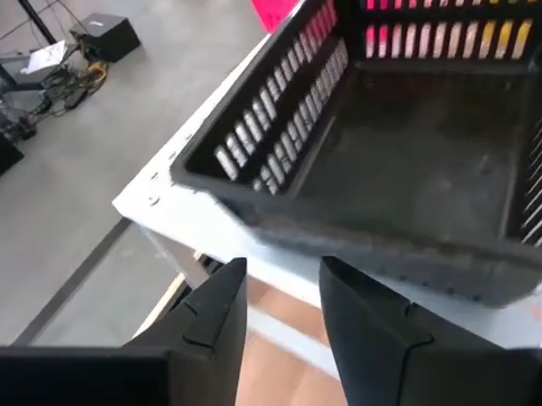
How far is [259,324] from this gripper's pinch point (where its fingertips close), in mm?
176

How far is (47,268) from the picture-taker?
1539 millimetres

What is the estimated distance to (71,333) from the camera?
130.2 cm

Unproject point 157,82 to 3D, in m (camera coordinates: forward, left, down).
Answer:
(2.304, 0.729, -0.769)

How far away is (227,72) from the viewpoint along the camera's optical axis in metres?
2.160

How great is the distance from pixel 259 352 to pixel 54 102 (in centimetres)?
283.0

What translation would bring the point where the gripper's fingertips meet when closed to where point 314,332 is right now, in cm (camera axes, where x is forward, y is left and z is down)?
(15.0, -2.6, 7.1)

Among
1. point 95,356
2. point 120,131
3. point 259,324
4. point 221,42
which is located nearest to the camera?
point 95,356

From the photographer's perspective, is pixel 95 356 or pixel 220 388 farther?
pixel 220 388

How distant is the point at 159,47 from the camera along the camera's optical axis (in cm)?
261.5

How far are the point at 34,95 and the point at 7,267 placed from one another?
151.9 centimetres

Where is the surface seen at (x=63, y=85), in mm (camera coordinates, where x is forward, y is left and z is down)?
(2559, 1503, -855)

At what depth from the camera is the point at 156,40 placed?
270.7cm

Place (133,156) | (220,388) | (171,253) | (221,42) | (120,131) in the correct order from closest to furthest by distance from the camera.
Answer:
(220,388) → (171,253) → (133,156) → (120,131) → (221,42)

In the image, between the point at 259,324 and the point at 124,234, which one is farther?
the point at 124,234

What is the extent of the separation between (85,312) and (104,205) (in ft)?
1.798

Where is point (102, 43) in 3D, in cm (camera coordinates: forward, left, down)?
(254.0, 120.7, -114.0)

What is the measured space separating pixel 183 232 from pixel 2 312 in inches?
67.82

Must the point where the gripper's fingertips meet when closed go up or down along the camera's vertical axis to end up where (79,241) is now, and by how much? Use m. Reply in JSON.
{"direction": "down", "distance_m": 0.155}

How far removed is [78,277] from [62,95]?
1644 millimetres

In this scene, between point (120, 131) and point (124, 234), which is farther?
point (120, 131)

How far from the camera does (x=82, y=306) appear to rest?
1367 millimetres

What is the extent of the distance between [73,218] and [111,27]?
1.598m

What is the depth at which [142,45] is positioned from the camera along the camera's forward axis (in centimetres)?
271.8

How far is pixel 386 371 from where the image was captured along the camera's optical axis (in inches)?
2.66

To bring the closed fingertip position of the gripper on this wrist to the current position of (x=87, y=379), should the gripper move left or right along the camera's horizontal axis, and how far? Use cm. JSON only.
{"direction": "left", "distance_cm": 2.2}

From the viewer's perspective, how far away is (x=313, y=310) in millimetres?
269
